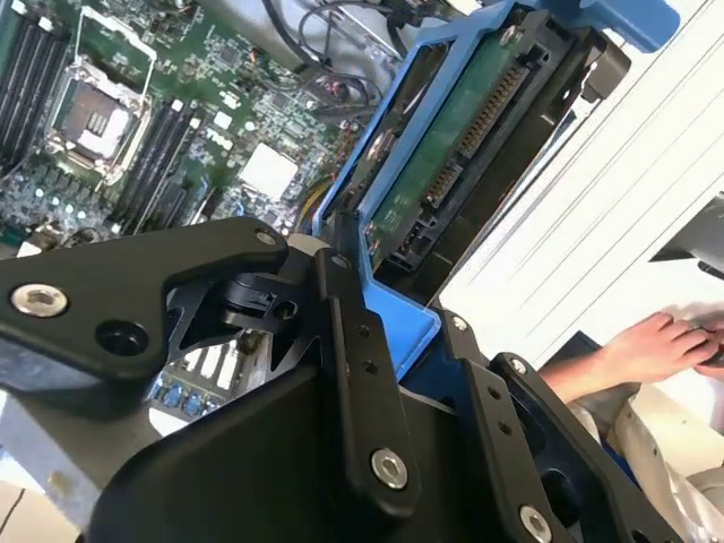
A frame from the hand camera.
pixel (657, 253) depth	61.1 cm
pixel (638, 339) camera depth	77.9 cm
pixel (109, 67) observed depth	41.4 cm
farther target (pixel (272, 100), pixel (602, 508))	pixel (272, 100)
